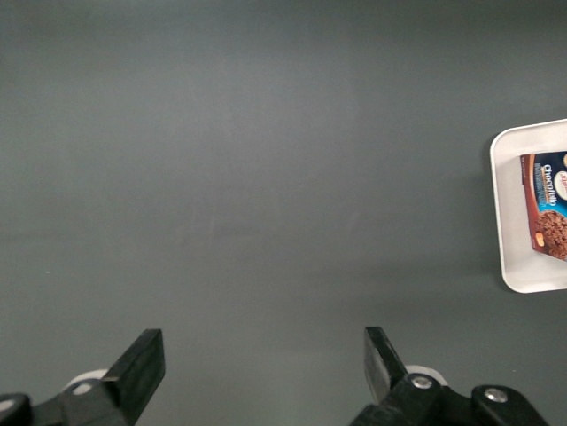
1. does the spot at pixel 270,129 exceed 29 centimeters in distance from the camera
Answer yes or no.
yes
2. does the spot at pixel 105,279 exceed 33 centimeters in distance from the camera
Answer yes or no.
yes
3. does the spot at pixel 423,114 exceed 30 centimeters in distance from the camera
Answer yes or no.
yes
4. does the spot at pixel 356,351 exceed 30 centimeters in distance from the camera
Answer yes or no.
yes
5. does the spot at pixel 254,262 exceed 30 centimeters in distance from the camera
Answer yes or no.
yes
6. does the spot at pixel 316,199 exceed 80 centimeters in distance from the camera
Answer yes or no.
no
